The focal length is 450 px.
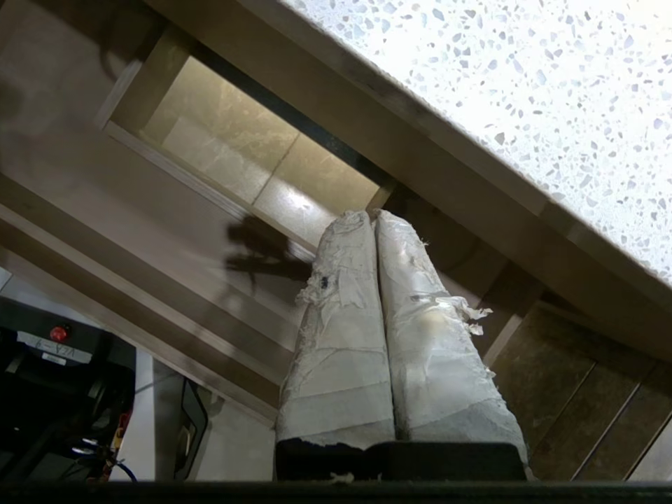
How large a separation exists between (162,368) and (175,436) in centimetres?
13.2

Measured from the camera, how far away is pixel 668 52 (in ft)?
0.671

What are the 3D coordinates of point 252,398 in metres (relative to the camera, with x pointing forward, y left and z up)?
(0.600, 0.111, -0.196)

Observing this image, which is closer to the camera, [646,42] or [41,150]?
[646,42]

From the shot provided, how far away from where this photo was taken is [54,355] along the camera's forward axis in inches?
29.66

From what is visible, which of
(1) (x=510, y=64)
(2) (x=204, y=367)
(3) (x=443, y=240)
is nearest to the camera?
(1) (x=510, y=64)

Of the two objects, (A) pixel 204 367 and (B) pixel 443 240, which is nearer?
(A) pixel 204 367

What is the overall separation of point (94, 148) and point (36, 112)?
0.099m

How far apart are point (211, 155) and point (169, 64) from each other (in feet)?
0.936

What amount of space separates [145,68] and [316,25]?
50.4cm

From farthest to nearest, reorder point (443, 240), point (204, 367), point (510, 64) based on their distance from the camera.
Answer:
point (443, 240) > point (204, 367) > point (510, 64)

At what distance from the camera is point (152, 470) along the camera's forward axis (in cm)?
78.8

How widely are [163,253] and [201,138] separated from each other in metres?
0.310

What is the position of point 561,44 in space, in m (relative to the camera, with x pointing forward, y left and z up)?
(0.198, -0.100, 0.092)

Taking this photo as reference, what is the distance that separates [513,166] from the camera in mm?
204

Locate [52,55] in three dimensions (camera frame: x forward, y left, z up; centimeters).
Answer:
(66.9, 42.6, 29.5)

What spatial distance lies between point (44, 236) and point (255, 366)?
0.344 metres

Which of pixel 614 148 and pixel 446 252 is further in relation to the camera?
pixel 446 252

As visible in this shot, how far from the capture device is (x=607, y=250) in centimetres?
22.7

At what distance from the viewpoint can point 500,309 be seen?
2.349ft

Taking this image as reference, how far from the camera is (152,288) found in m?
0.660

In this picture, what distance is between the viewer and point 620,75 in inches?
8.01

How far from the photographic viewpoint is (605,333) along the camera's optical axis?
629mm
